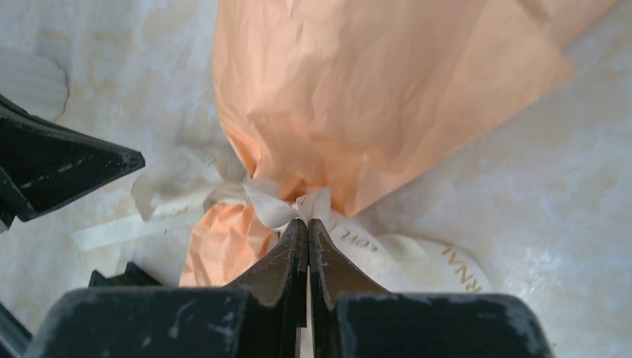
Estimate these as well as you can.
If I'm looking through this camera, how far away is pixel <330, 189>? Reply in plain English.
Somewhere near 210 millimetres.
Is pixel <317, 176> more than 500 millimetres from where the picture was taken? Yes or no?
no
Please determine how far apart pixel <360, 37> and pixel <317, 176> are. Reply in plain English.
I get 96 millimetres.
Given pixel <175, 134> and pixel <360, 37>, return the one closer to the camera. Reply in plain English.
Should be pixel <360, 37>.
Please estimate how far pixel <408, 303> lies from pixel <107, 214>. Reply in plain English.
Around 413 millimetres.
